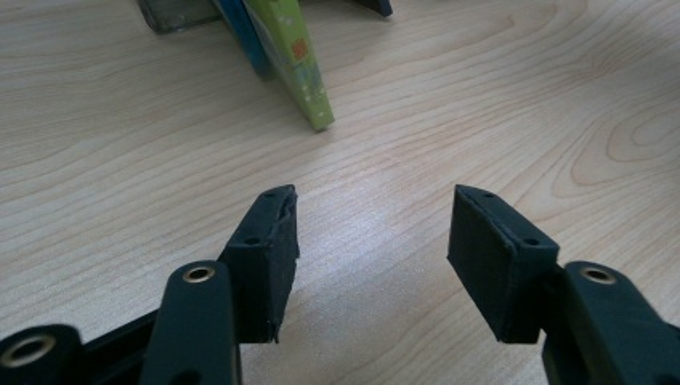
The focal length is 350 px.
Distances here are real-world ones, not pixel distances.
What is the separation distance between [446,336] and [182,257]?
9.4 cm

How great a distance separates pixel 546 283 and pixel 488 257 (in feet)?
0.041

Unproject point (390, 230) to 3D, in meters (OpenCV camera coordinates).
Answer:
(0.019, 0.014, 0.135)

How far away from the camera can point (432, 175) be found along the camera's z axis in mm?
153

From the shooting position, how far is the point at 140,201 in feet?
0.448

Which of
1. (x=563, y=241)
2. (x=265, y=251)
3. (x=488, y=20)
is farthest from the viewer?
(x=488, y=20)

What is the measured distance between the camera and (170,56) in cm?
20.0

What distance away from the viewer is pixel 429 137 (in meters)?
0.169

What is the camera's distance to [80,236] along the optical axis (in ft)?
0.412

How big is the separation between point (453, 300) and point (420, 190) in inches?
1.90

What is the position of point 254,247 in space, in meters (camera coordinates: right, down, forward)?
(-0.017, 0.011, 0.069)

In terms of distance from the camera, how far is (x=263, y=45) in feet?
0.567

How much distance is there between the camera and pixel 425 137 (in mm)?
169

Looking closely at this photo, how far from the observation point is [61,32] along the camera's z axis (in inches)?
8.25

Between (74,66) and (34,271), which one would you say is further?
(74,66)

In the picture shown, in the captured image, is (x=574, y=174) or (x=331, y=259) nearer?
(x=331, y=259)

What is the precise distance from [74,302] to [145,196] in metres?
0.044
